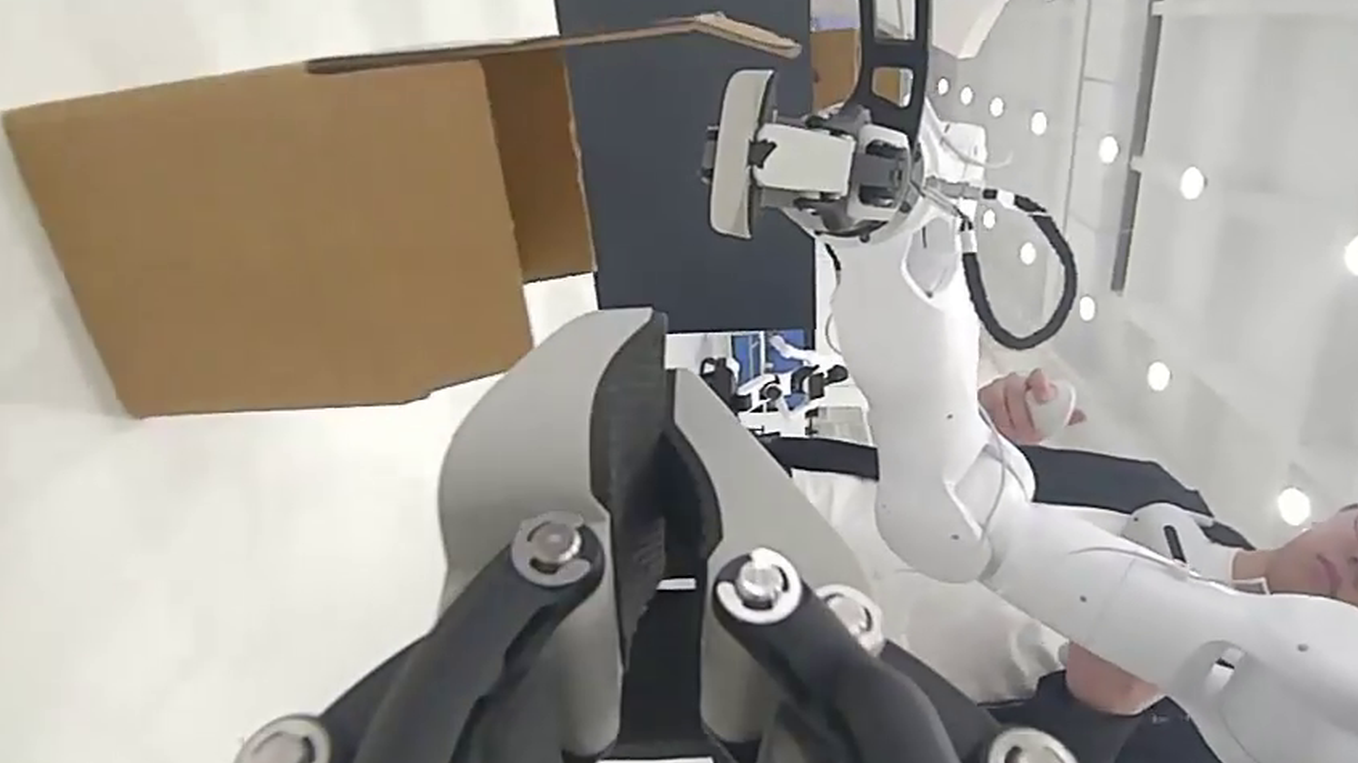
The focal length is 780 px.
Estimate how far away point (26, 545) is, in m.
0.174
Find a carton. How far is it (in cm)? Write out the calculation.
Position in the image: (282, 240)
Edge pixels: (394, 59), (434, 390)
Apparent size = sqrt((434 - 394)^2 + (390 - 59)^2) = 333 px
Physical size ≈ 7.6 cm
Distance from the camera = focal length * physical size / apparent size = 780 * 7.6 / 333 = 17.8 cm
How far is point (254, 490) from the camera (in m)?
0.253
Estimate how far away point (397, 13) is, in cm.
35.7
